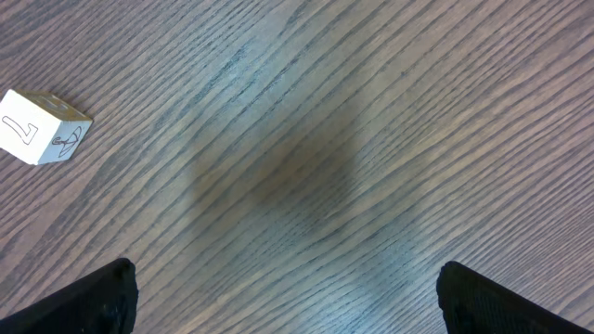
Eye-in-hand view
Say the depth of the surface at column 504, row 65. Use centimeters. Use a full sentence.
The surface at column 504, row 65 has a depth from the camera of 19.6 cm.

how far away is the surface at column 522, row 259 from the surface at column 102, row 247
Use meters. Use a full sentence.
The straight-line distance between the surface at column 102, row 247 and the surface at column 522, row 259 is 0.297 m.

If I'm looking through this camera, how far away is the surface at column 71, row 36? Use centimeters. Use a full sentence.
The camera sees the surface at column 71, row 36 at a depth of 18.1 cm.

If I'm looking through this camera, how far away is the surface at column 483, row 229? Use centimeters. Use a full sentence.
The z-distance from the camera to the surface at column 483, row 229 is 21.3 cm.

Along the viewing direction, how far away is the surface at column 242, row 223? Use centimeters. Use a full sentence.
The z-distance from the camera to the surface at column 242, row 223 is 20.4 cm.

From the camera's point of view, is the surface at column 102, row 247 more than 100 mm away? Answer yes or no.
yes

